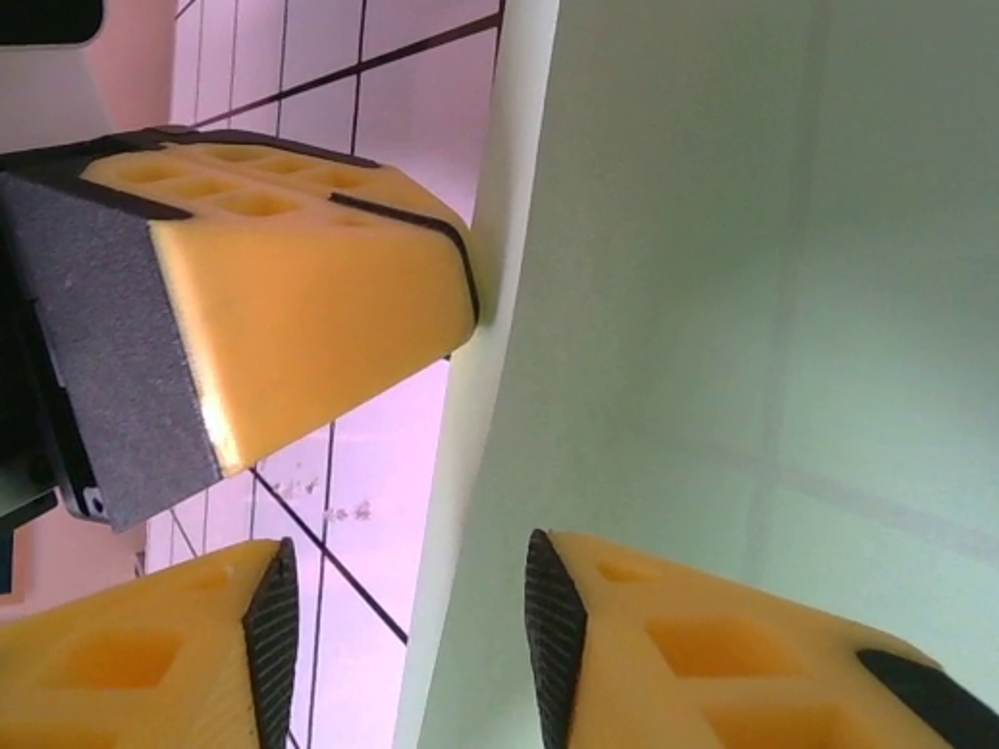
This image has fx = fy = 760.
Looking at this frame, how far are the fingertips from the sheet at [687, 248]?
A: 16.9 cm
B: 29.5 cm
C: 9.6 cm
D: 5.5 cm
C
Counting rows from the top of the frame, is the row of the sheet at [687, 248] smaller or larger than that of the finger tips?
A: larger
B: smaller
B
